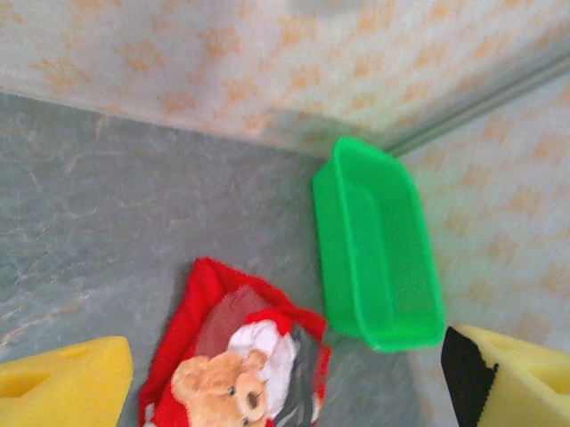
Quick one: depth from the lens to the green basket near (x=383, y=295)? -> 71.8 centimeters
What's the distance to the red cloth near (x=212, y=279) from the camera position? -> 43.9 centimeters
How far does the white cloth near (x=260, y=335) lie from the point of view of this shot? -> 44.6 centimeters
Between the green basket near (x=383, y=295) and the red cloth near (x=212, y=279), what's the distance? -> 41.6 centimeters
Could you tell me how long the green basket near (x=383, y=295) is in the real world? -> 37.3 centimeters
